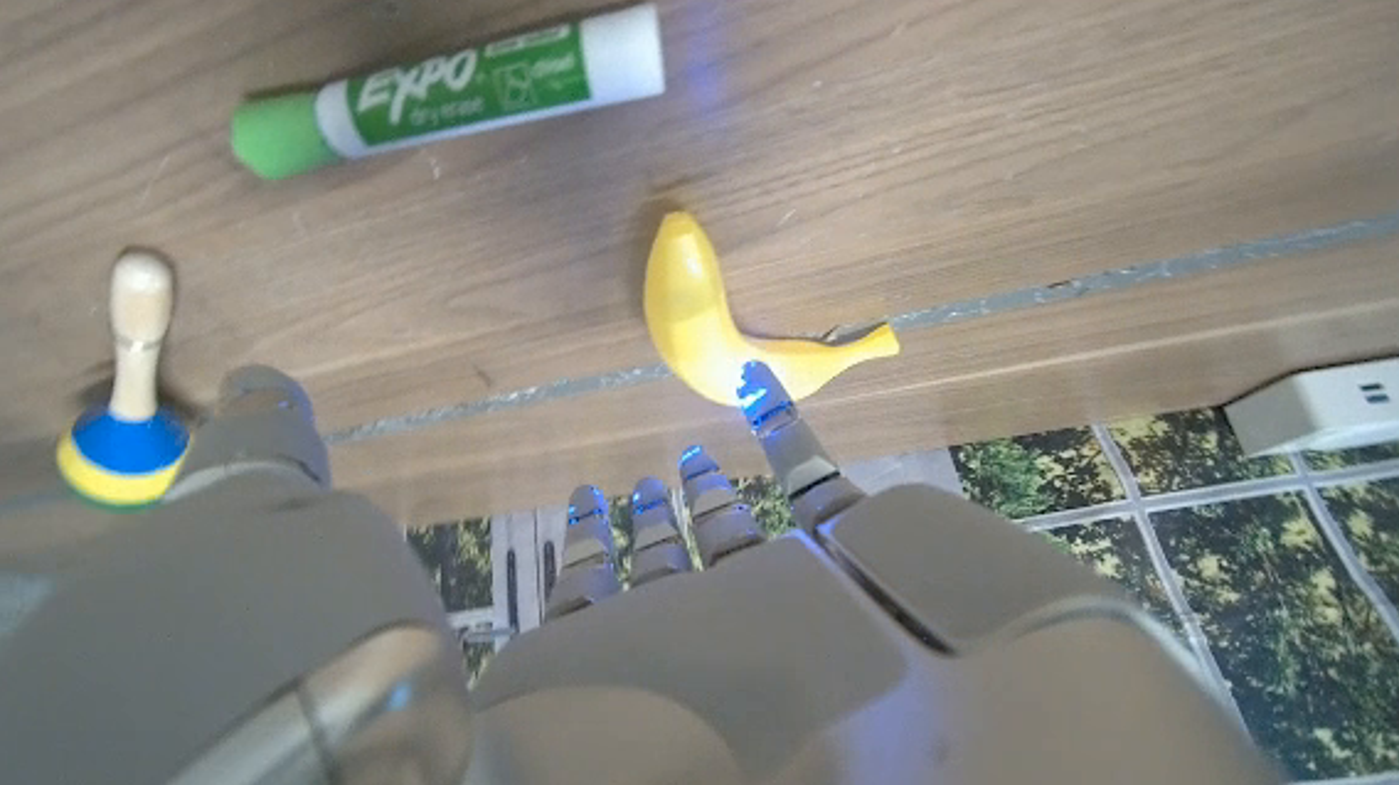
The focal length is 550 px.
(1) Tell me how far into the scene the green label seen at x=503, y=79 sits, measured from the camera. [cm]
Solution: 14.1 cm
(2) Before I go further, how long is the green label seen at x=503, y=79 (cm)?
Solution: 6.4 cm
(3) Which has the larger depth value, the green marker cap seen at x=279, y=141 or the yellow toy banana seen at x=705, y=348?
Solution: The yellow toy banana
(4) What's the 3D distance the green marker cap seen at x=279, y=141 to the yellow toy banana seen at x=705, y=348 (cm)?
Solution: 16.3 cm
